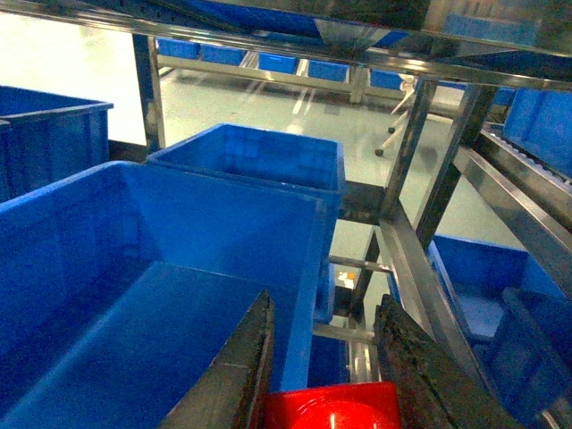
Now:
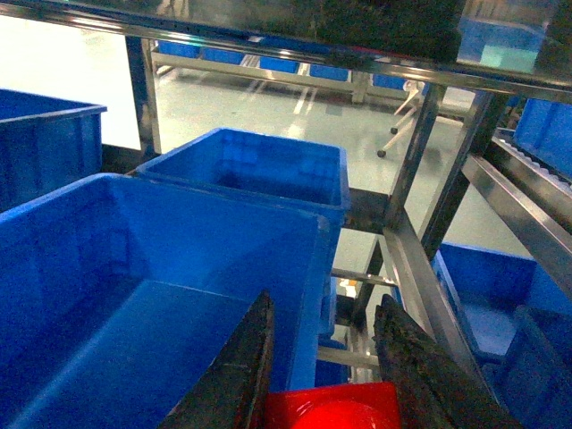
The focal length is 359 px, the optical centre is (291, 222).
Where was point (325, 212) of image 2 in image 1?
[323, 196]
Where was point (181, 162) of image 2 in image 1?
[187, 153]
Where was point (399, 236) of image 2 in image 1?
[395, 227]
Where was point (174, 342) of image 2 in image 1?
[184, 315]
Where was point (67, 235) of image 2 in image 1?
[85, 216]
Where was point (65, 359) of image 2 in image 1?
[85, 328]
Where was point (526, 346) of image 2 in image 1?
[512, 324]
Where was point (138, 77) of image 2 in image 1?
[144, 75]
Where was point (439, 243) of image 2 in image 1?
[433, 232]
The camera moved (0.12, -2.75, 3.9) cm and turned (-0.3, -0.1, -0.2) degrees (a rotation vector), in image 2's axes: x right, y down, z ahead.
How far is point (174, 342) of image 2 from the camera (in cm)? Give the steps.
Same point in image 1: (184, 315)
Lens distortion: small
Corrected for the turn = (184, 315) rotated by (0.3, 0.1, 0.2) degrees = (185, 313)
Parallax in y = 313 - 342 = -29 px
Pixels from centre = 313 - 222 = 91 px
Depth = (focal length · move down - pixels from centre · move ahead) / parallax = (359 · (-2.75) - 91 · 3.9) / (-29) = (-987.25 - 354.9) / (-29) = -1342.15 / (-29) = 46.3 cm
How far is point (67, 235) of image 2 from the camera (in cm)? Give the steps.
Same point in image 1: (85, 216)
Lens distortion: small
Corrected for the turn = (85, 216) rotated by (0.3, 0.1, 0.2) degrees = (86, 213)
Parallax in y = 213 - 235 = -22 px
Pixels from centre = 213 - 222 = -9 px
Depth = (focal length · move down - pixels from centre · move ahead) / parallax = (359 · (-2.75) - (-9) · 3.9) / (-22) = (-987.25 - (-35.1)) / (-22) = -952.15 / (-22) = 43.3 cm
